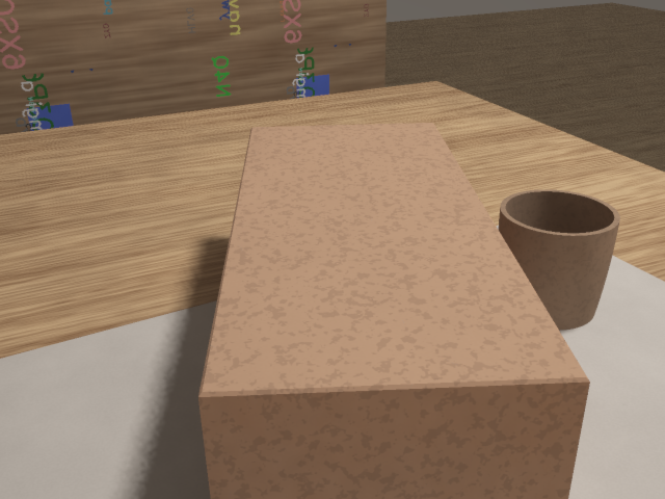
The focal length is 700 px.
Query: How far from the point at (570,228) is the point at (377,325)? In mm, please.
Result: 162
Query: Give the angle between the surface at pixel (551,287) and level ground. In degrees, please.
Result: 86
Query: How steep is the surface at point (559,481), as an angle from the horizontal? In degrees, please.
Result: 90
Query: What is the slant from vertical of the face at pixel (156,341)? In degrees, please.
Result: 90
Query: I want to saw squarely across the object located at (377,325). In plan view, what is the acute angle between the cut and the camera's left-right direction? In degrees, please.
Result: 2
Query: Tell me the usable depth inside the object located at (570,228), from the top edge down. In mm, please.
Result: 41
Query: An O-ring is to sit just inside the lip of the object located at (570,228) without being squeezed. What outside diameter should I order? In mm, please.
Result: 43
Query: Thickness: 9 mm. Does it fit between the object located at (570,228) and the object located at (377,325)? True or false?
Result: True.
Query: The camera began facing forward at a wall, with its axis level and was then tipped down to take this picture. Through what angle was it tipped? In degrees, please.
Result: 27
